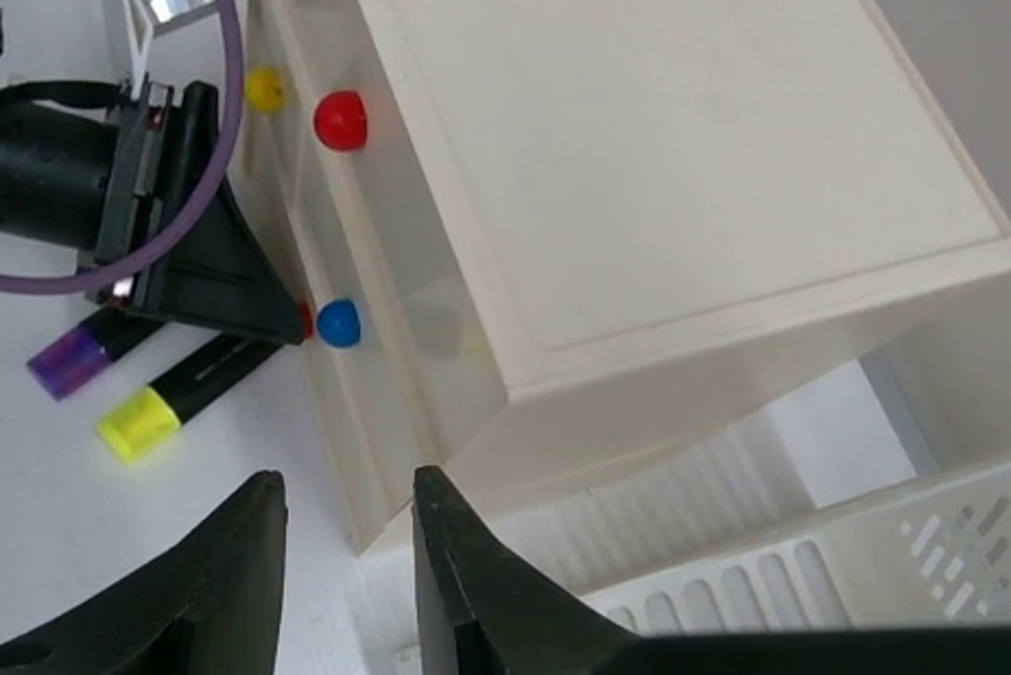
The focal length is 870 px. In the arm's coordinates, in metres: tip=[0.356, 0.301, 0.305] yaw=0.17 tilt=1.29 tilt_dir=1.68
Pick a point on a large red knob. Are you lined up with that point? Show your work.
Large red knob: at (339, 119)
Spot straight below the gripper: (249, 654)
Gap right in the picture: about 0.008 m
Gap up in the picture: about 0.138 m
Picture right, in the arm's axes = (cos(yaw), sin(yaw)) = (cos(0.17), sin(0.17)) = (0.986, 0.169)
Picture up, in the arm's axes = (-sin(yaw), cos(yaw)) = (-0.169, 0.986)
Move = gap right * picture right + gap up * picture up = 0.008 * (0.986, 0.169) + 0.138 * (-0.169, 0.986) = (-0.015, 0.137) m
New position = tip + move = (0.356, 0.301) + (-0.015, 0.137) = (0.341, 0.438) m
Distance to move = sqrt((-0.015)^2 + 0.137^2) = 0.138 m
Lined up (within 0.02 m)? 0.138 >= 0.02, so no
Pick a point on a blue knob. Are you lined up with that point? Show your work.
Blue knob: at (339, 322)
Spot straight below the gripper: (249, 654)
Gap right in the picture: about 0.021 m
Gap up in the picture: about 0.109 m
Picture right, in the arm's axes = (cos(yaw), sin(yaw)) = (cos(0.17), sin(0.17)) = (0.986, 0.169)
Picture up, in the arm's axes = (-sin(yaw), cos(yaw)) = (-0.169, 0.986)
Move = gap right * picture right + gap up * picture up = 0.021 * (0.986, 0.169) + 0.109 * (-0.169, 0.986) = (0.002, 0.111) m
New position = tip + move = (0.356, 0.301) + (0.002, 0.111) = (0.358, 0.412) m
Distance to move = sqrt(0.002^2 + 0.111^2) = 0.111 m
Lined up (within 0.02 m)? 0.111 >= 0.02, so no
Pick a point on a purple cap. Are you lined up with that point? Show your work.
Purple cap: at (73, 359)
Spot straight below the gripper: (249, 654)
Gap right in the picture: about -0.092 m
Gap up in the picture: about 0.136 m
Picture right, in the arm's axes = (cos(yaw), sin(yaw)) = (cos(0.17), sin(0.17)) = (0.986, 0.169)
Picture up, in the arm's axes = (-sin(yaw), cos(yaw)) = (-0.169, 0.986)
Move = gap right * picture right + gap up * picture up = -0.092 * (0.986, 0.169) + 0.136 * (-0.169, 0.986) = (-0.114, 0.119) m
New position = tip + move = (0.356, 0.301) + (-0.114, 0.119) = (0.242, 0.420) m
Distance to move = sqrt((-0.114)^2 + 0.119^2) = 0.165 m
Lined up (within 0.02 m)? 0.165 >= 0.02, so no
